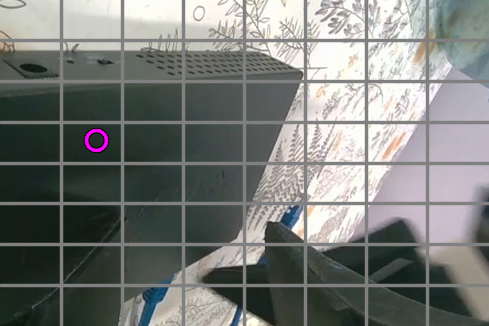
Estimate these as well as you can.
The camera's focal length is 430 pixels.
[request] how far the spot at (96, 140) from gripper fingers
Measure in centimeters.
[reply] Roughly 4.9 centimeters.
